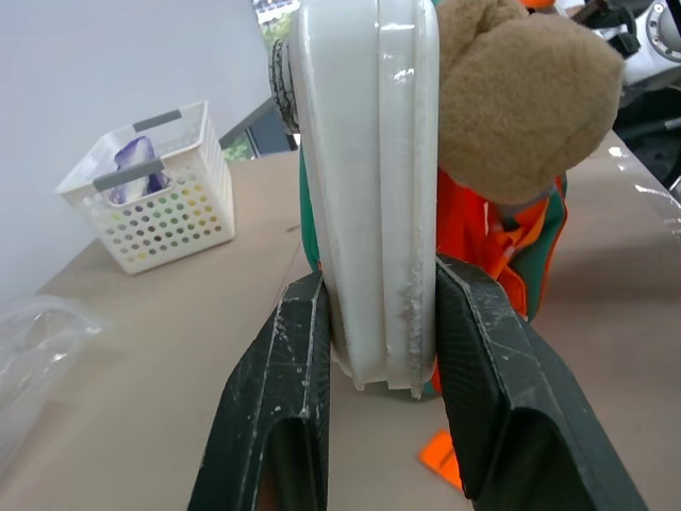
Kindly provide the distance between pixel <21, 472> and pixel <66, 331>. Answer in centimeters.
My estimate is 11.8 centimeters.
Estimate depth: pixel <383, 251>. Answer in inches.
Its depth is about 3.1 inches.
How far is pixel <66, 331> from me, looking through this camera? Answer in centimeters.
I'd say 38.8 centimeters.
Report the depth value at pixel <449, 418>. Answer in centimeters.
7.6 centimeters from the camera.
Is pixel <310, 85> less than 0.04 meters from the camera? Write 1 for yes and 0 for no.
0
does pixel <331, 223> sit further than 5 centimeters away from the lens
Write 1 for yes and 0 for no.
1
